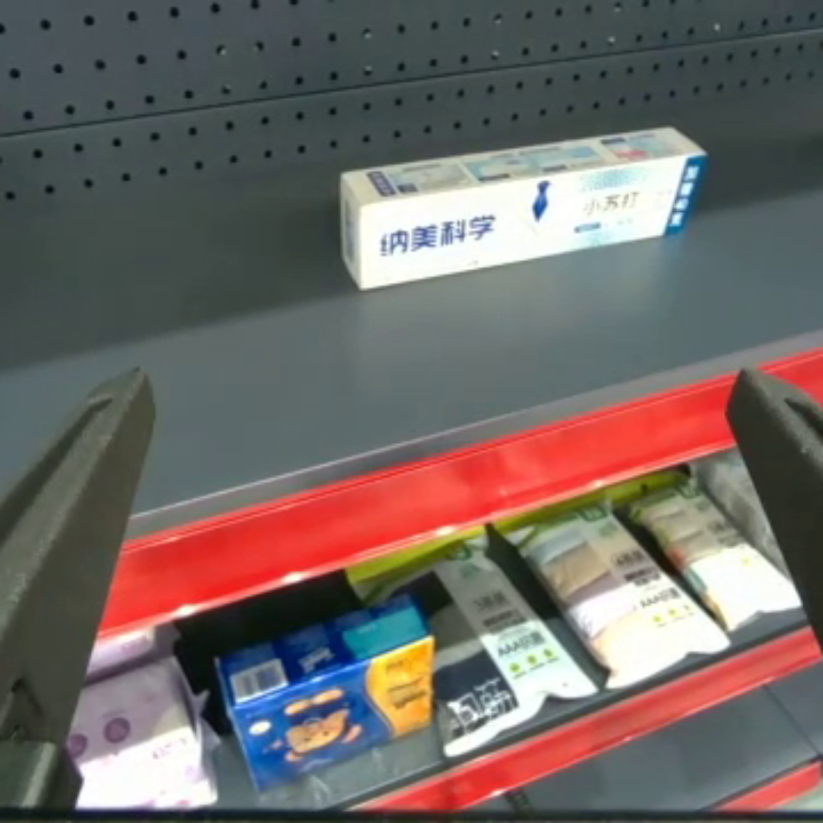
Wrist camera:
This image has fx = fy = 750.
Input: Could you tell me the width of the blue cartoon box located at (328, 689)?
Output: 15.8 cm
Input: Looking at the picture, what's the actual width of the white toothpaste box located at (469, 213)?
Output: 6.5 cm
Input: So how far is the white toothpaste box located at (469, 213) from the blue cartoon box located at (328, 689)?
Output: 36.2 cm
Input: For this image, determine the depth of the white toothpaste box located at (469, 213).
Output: 42.6 cm
